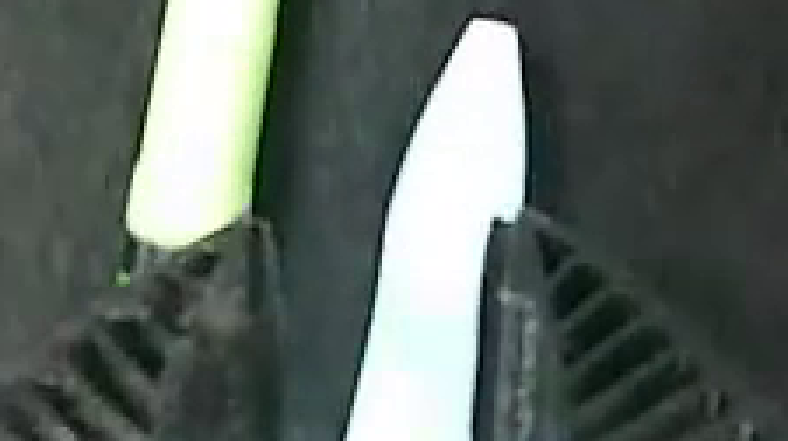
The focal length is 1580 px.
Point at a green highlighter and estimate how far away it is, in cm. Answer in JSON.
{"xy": [211, 85], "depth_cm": 13.3}
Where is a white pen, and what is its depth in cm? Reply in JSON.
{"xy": [411, 369], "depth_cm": 13.3}
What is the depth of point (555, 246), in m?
0.123
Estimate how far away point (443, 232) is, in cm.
13.4
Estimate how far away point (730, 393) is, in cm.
10.7
